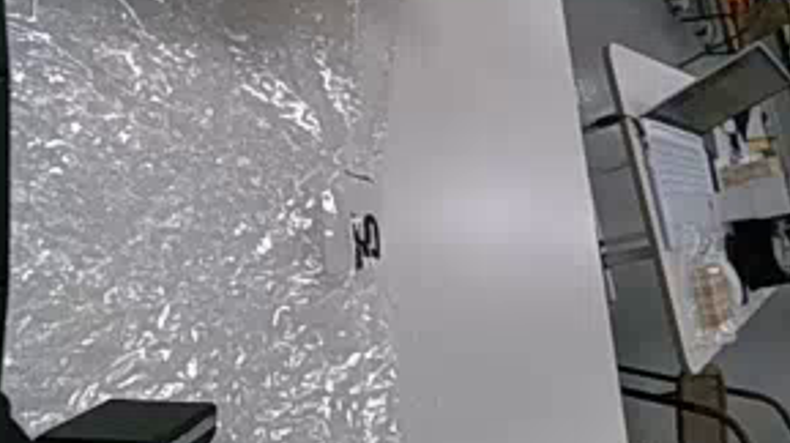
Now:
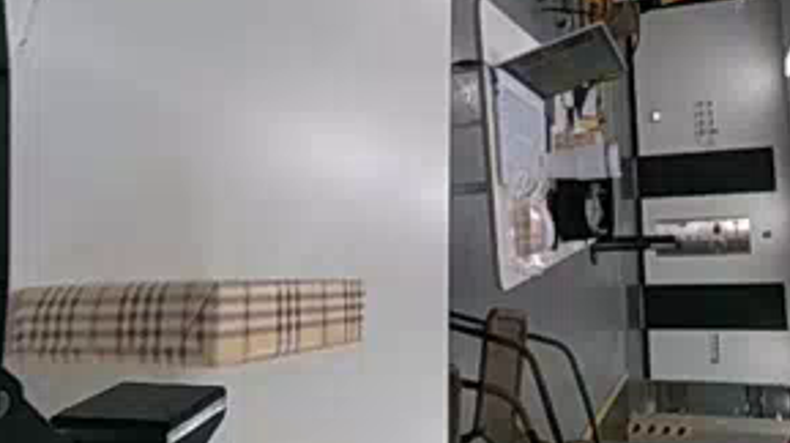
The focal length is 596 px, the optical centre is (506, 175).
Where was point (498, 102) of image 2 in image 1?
[650, 156]
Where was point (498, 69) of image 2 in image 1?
[644, 119]
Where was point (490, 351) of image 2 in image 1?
[687, 422]
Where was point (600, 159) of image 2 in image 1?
[781, 190]
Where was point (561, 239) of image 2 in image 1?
[750, 289]
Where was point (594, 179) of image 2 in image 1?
[778, 215]
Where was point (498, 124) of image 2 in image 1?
[654, 181]
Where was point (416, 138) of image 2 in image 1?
[557, 263]
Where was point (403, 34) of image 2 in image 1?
[519, 140]
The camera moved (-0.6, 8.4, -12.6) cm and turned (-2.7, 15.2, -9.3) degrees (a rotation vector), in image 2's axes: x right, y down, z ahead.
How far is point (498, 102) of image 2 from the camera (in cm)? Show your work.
Same point in image 1: (650, 156)
Lens distortion: small
Without the rotation = (650, 156) rotated by (2.7, -15.2, 9.3) degrees = (493, 139)
Disparity in y = 139 - 102 = 37 px
Pixels from centre = 139 - 175 = -36 px
Depth = (focal length * move down - pixels from centre * move ahead) / disparity = (596 * 8.4 - (-36) * (-12.6)) / 37 = (5006.4 - 453.6) / 37 = 4552.8 / 37 = 123.0 cm
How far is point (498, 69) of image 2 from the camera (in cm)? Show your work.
Same point in image 1: (644, 119)
Lens distortion: small
Without the rotation = (644, 119) rotated by (2.7, -15.2, 9.3) degrees = (494, 102)
Disparity in y = 102 - 69 = 33 px
Pixels from centre = 102 - 175 = -73 px
Depth = (focal length * move down - pixels from centre * move ahead) / disparity = (596 * 8.4 - (-73) * (-12.6)) / 33 = (5006.4 - 919.8) / 33 = 4086.6 / 33 = 123.8 cm
